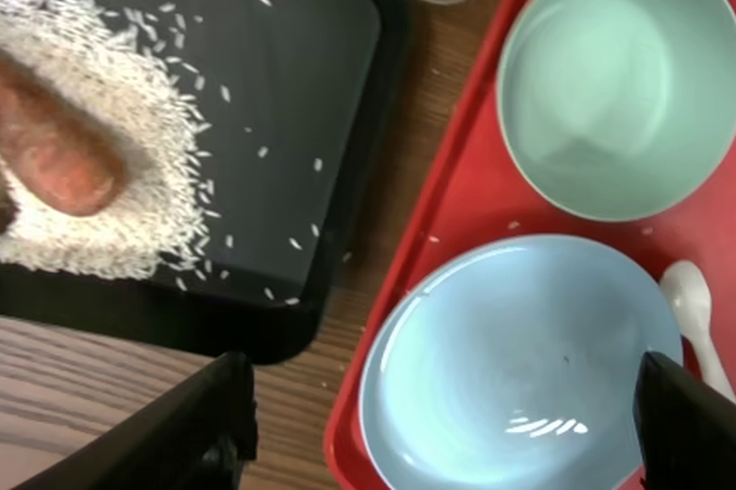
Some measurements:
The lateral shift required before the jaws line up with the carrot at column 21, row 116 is 168mm left.
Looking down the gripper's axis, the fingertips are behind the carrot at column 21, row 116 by 134mm.
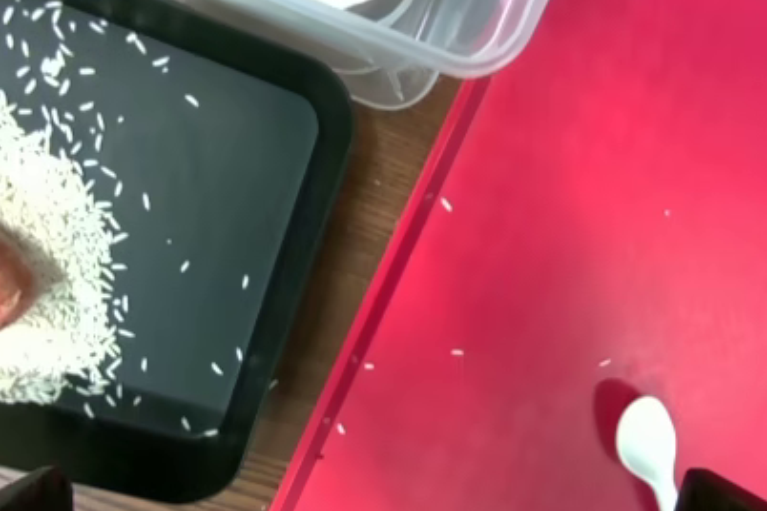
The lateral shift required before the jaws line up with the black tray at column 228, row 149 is 64mm left.
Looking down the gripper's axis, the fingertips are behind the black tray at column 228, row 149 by 192mm.
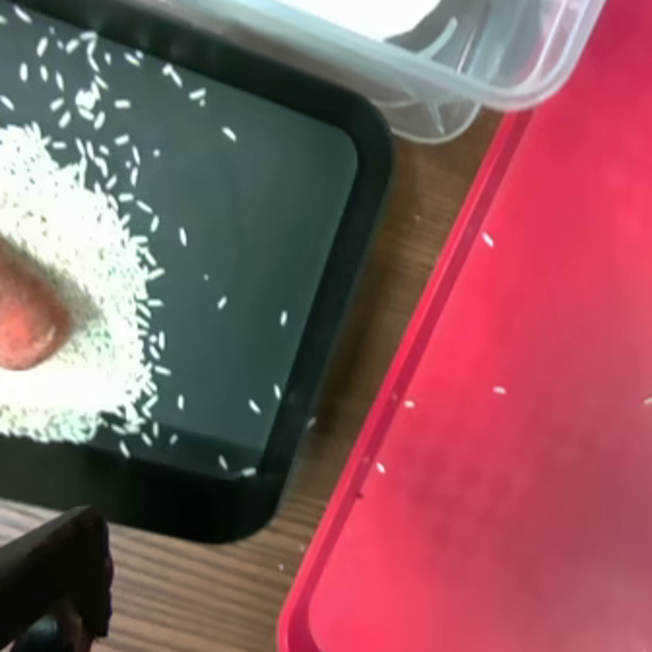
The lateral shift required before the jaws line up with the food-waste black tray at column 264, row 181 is 65mm left.
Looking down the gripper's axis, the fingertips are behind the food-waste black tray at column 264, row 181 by 192mm.
